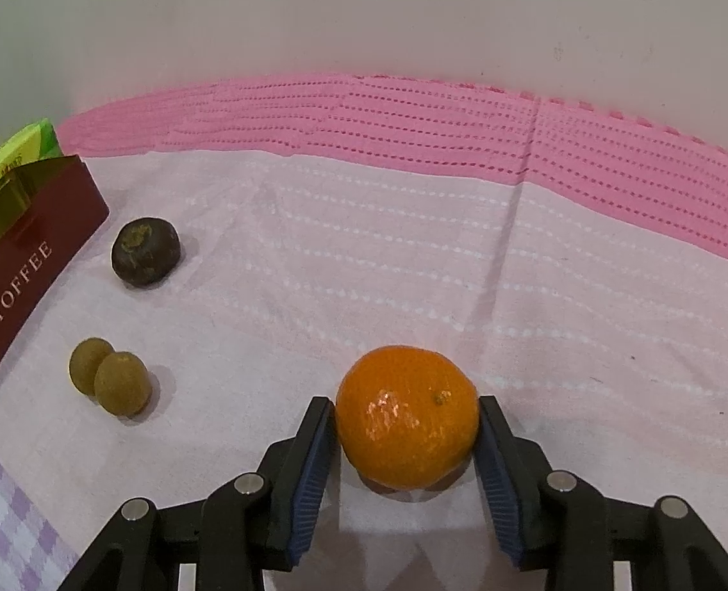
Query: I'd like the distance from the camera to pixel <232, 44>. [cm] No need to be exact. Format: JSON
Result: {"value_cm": 34}
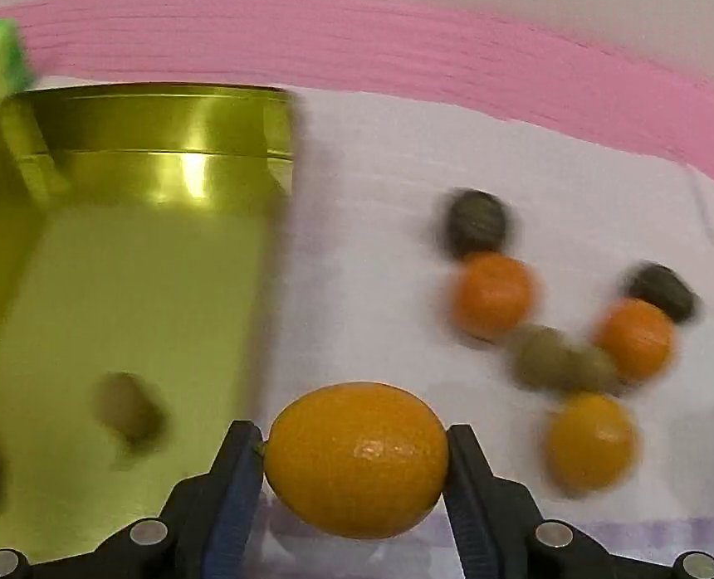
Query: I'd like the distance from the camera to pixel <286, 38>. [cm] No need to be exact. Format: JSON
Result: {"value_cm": 34}
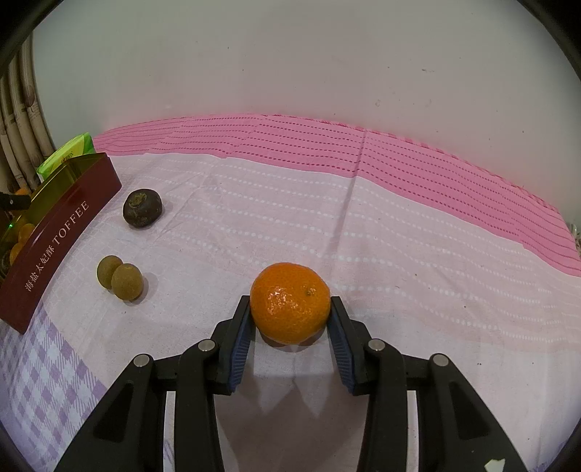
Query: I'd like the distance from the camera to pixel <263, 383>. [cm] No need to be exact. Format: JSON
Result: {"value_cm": 10}
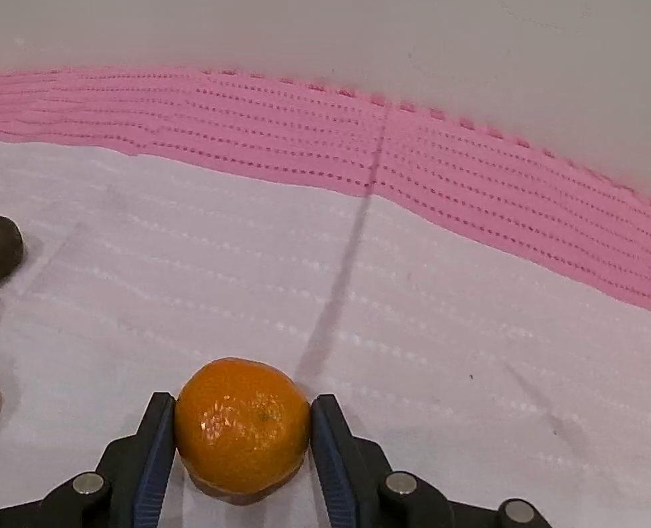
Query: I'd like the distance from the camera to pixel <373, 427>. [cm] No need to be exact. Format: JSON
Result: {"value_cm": 14}
